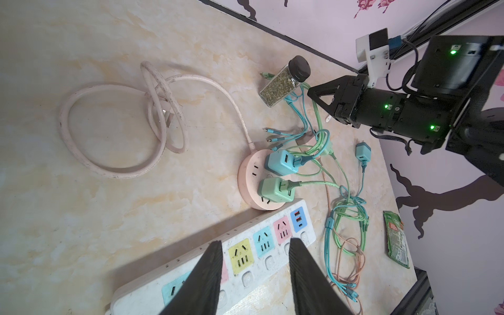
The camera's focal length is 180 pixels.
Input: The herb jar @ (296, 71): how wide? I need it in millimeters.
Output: 41 millimeters, roughly.
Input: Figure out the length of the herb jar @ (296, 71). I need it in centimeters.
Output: 10.9 centimeters.
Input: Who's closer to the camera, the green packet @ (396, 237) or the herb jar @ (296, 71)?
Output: Going with the herb jar.
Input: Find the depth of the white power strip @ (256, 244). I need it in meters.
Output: Depth: 0.267 meters.
